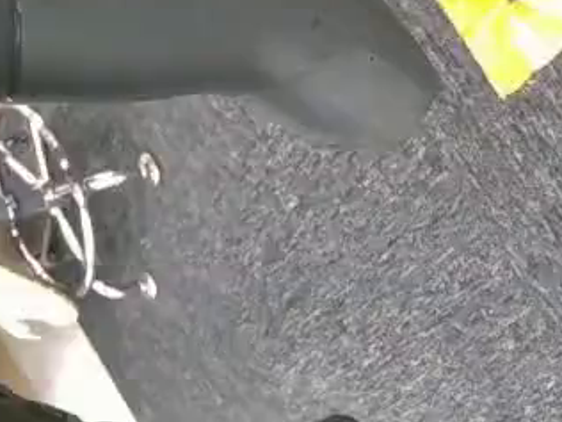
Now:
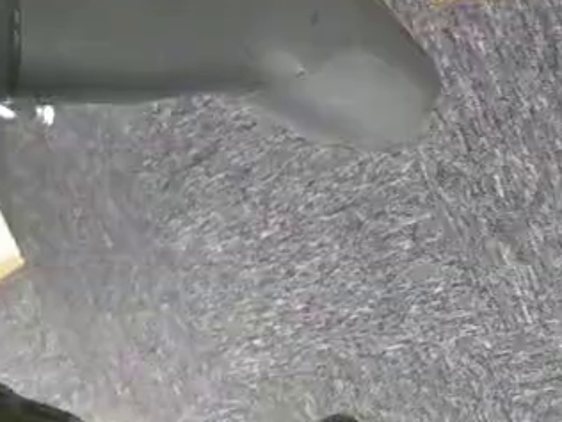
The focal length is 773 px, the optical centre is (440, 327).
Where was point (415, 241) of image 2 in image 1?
[518, 339]
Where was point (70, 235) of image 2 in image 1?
[182, 399]
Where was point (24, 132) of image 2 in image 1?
[130, 310]
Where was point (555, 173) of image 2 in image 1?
out of view
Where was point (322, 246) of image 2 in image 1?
[425, 363]
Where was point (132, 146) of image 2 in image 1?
[230, 302]
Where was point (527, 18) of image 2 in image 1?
out of view
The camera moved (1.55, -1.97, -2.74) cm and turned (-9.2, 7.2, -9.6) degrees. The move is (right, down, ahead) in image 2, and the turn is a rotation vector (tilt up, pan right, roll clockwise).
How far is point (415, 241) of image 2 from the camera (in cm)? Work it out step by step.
Same point in image 1: (518, 339)
Lens distortion: small
With the camera's turn undone = (518, 339) rotated by (9.2, -7.2, 9.6) degrees = (428, 220)
Shift in y = 220 - 241 = -21 px
Pixels from centre = 220 - 327 = -107 px
Depth = (focal length * move down - pixels from centre * move ahead) / shift = (773 * (-1.97) - (-107) * (-2.74)) / (-21) = (-1522.81 - 293.18) / (-21) = -1815.99 / (-21) = 86.5 cm
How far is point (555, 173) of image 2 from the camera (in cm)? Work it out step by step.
Same point in image 1: out of view, so can't triangulate
Estimated depth: about 73.5 cm
